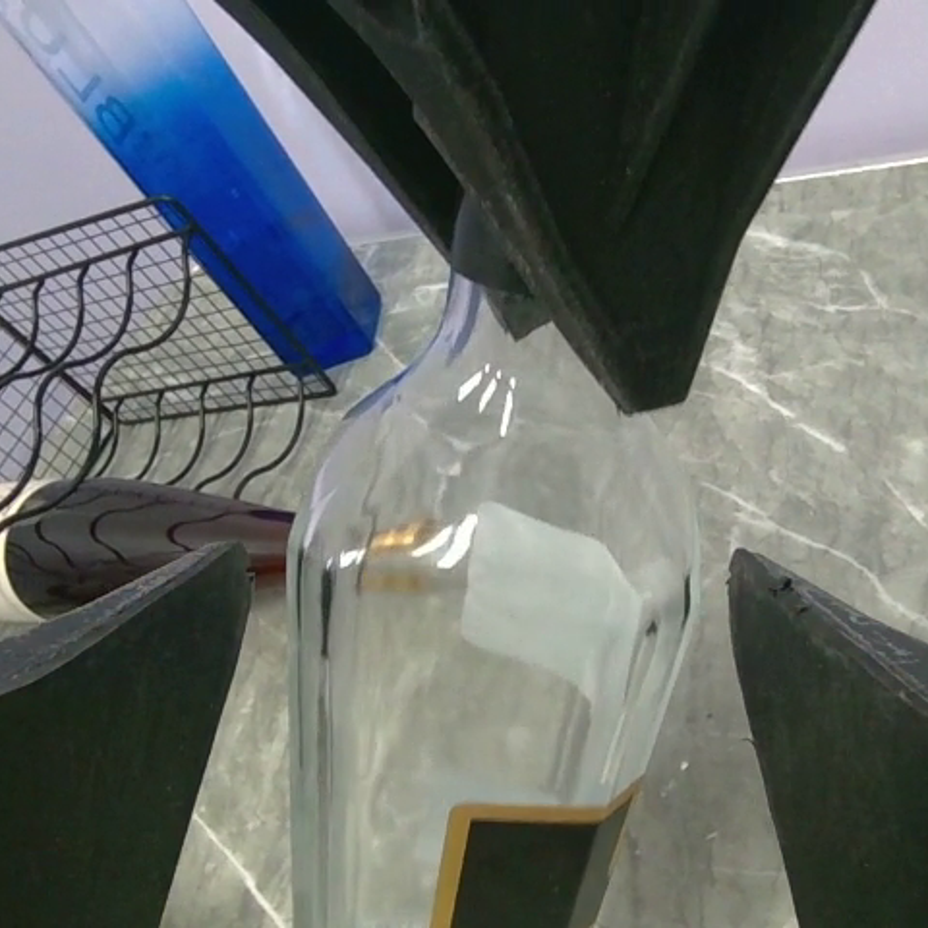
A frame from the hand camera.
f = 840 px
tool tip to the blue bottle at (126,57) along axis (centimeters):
31.9
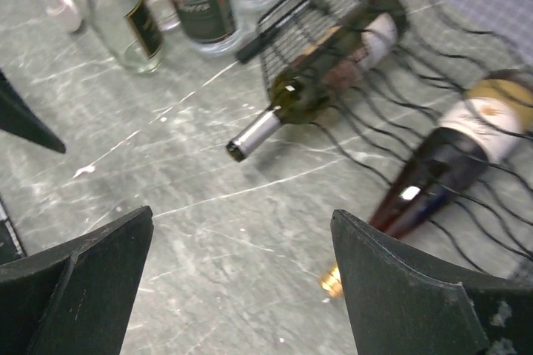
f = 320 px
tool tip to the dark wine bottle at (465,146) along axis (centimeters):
15.9
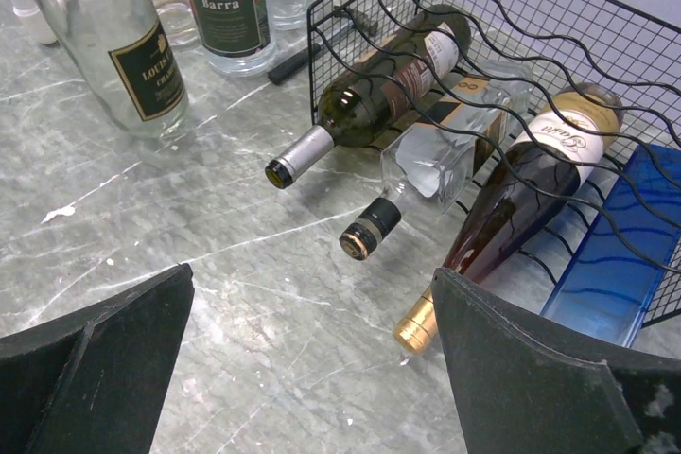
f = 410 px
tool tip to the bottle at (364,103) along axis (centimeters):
26.9
